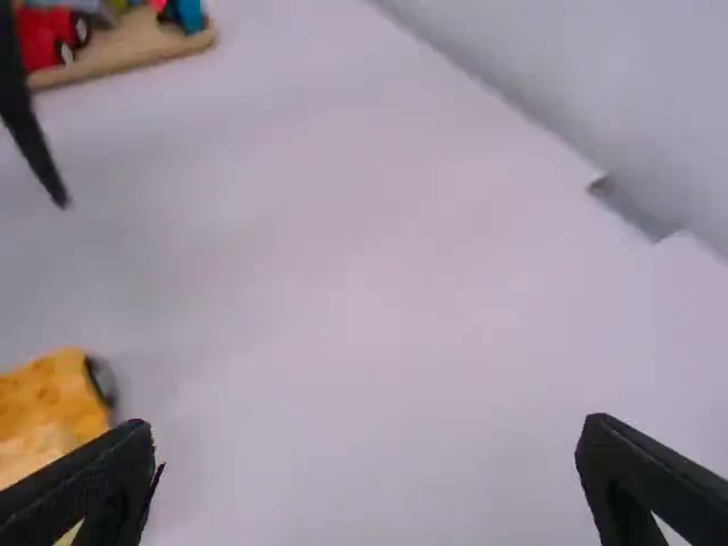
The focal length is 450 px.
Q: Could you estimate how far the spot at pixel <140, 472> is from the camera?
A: 8.9 centimeters
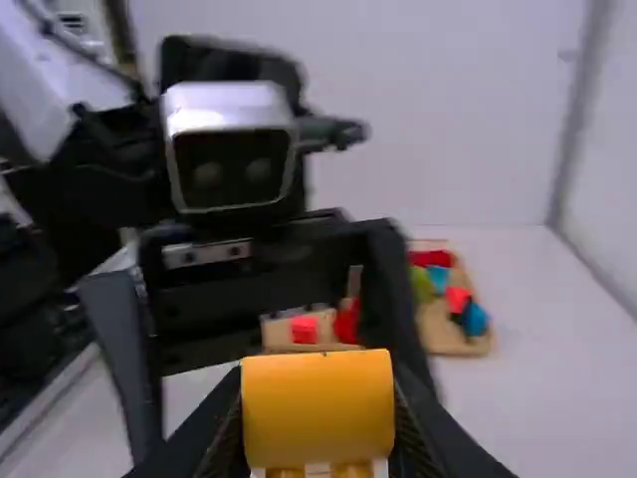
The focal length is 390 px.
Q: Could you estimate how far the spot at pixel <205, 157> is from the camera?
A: 12.6 centimeters
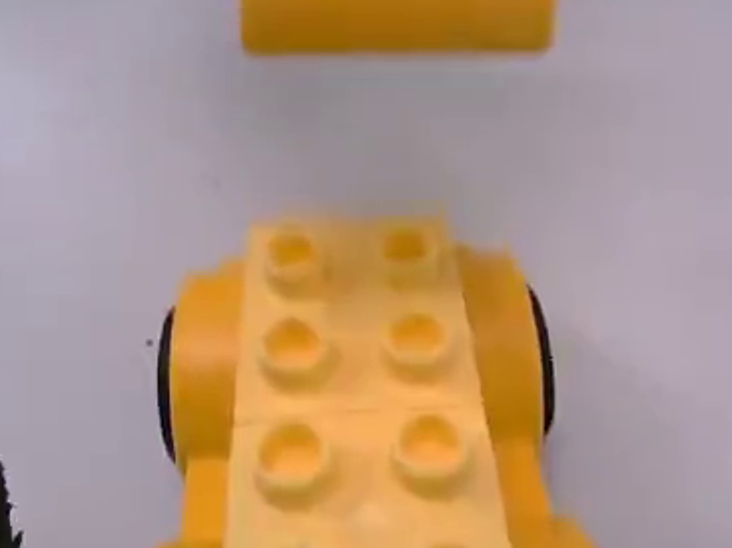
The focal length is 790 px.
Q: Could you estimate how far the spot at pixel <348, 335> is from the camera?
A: 10.8 centimeters
